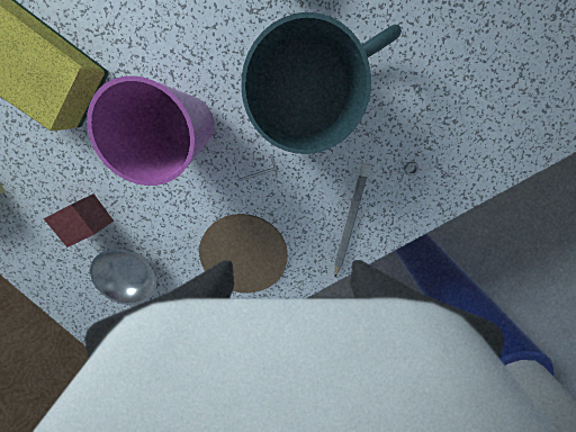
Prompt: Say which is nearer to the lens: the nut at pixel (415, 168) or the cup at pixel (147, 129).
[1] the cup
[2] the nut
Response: 1

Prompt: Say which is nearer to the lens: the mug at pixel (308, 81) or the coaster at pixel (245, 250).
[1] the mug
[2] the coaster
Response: 1

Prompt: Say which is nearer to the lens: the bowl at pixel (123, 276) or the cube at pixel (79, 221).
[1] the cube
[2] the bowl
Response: 1

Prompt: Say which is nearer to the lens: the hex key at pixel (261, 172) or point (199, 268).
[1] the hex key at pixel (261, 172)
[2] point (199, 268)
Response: 1

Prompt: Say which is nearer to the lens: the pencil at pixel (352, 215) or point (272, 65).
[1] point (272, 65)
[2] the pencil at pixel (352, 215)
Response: 1

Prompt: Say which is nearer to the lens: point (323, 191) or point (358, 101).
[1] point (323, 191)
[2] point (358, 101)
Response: 2

